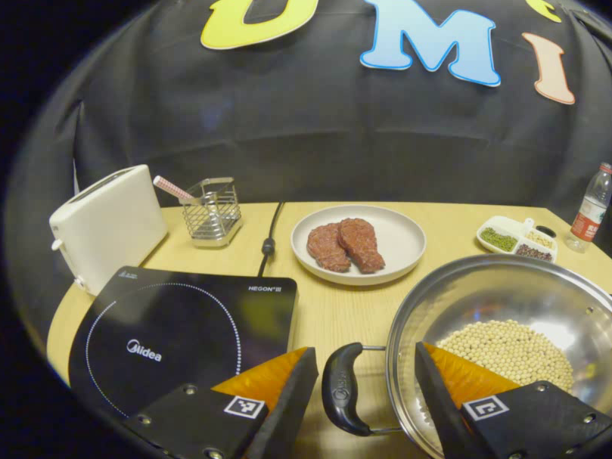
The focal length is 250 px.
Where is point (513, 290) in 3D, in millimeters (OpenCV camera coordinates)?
(227, 80, 188)

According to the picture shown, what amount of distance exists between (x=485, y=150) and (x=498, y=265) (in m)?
0.474

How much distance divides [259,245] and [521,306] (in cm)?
40.8

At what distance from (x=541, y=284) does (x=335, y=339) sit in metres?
0.250

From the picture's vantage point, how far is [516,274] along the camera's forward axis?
0.186 metres

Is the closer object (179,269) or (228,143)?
(179,269)

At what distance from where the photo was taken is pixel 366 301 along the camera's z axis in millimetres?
280

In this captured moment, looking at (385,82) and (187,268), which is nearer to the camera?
(187,268)

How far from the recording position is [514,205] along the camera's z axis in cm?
52.4

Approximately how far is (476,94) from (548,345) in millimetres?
624

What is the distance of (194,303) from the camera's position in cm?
22.5

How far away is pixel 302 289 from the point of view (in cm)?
31.3

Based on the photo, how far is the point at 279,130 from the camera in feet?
1.717

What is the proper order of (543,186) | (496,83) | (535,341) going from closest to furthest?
(535,341), (496,83), (543,186)

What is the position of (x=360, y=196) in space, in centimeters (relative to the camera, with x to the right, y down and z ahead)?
(13.7, -9.8, 60.1)

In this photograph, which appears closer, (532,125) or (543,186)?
(532,125)

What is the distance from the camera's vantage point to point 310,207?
1.799 ft

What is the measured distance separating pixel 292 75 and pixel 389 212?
1.343 feet

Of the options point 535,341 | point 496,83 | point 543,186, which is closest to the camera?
point 535,341

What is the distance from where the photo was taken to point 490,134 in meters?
0.444

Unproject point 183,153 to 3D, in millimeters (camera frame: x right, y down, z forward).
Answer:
(-338, -223, 557)

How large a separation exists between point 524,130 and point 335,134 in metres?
0.529

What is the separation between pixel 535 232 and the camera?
332 millimetres
